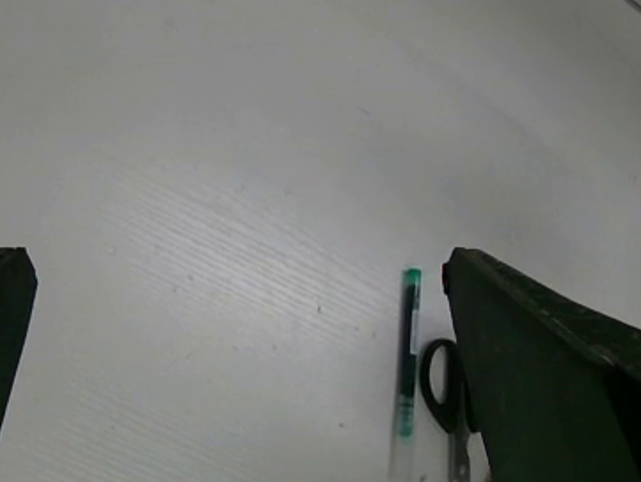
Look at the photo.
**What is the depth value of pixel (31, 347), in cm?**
about 36 cm

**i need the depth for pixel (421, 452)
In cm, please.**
about 47 cm

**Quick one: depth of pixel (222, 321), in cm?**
about 42 cm

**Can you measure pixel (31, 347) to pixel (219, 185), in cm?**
about 15 cm

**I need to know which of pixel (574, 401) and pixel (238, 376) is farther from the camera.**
pixel (238, 376)

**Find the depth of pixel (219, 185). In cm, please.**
about 43 cm

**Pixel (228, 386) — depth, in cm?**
about 42 cm

